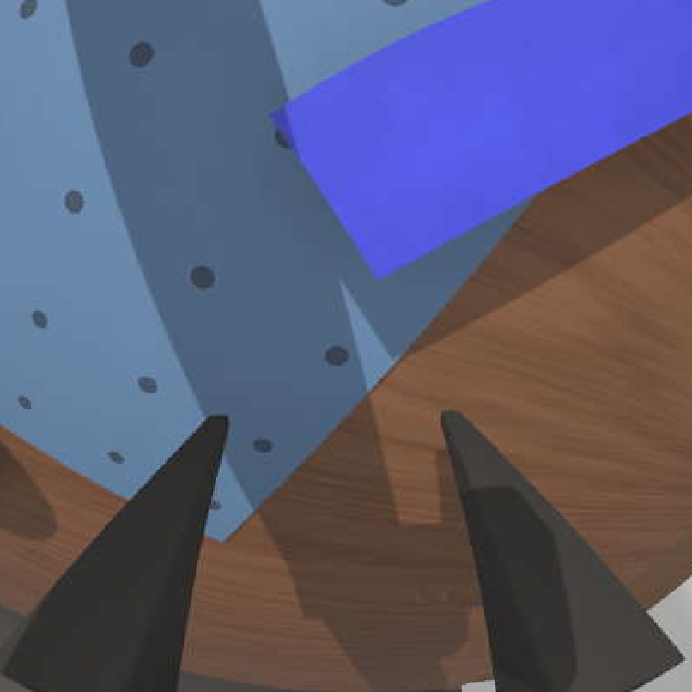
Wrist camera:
fingertip approach distance the surface at (315,308) (cm) = 2.8
left or right from the fingertips to the block located at (507,102) = right
required fingertip move to reach the surface at (299,36) (cm; count right and down and forward as positive) = [-1.1, -11.7, +2.7]
the surface at (212,215) lateral side vs the fingertips = left
the block located at (507,102) offset above or below gripper aim (wrist camera) (cm; use signs: + is down) = -9.8
TCP vertical move in camera frame for the surface at (212,215) = up
